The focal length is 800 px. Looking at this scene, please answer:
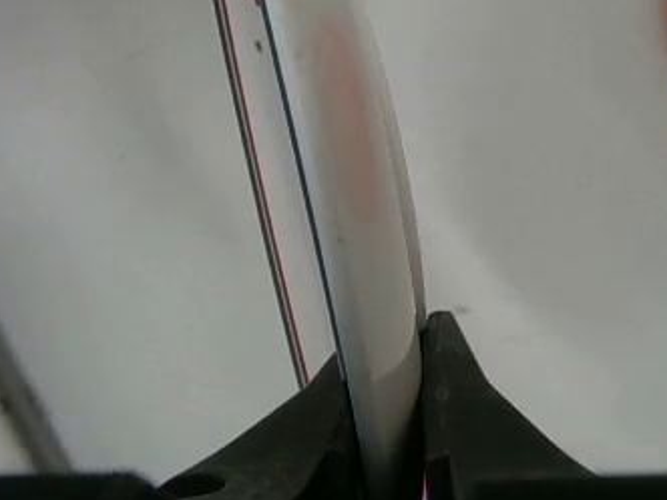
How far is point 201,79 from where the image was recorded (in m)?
0.45

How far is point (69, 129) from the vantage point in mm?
482

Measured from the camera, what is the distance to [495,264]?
348 mm

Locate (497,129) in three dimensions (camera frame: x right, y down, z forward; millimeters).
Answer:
(76, -56, 361)

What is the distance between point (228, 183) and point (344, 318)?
1.074 ft

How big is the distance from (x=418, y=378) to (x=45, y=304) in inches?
15.36

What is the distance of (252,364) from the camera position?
1.292ft

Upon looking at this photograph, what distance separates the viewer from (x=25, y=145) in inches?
19.53

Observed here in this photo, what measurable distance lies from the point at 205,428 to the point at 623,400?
200 millimetres

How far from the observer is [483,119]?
1.199ft

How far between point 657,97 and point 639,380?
0.12 meters

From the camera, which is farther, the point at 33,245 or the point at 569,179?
the point at 33,245

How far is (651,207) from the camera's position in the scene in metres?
0.32

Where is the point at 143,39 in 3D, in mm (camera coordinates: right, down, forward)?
(-108, -122, 472)

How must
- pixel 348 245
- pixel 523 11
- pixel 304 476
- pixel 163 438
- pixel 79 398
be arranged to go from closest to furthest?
pixel 304 476
pixel 348 245
pixel 523 11
pixel 163 438
pixel 79 398

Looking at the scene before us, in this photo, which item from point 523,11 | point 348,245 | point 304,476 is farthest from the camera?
point 523,11

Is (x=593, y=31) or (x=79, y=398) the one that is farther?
(x=79, y=398)

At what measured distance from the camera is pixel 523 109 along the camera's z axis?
1.172 ft

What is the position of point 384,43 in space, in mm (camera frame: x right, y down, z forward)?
(26, -105, 399)

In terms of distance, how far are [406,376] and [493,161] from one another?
264 millimetres

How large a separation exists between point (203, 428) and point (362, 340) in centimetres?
31.2

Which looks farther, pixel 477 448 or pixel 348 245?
pixel 348 245

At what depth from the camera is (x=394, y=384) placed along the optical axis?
0.10 metres
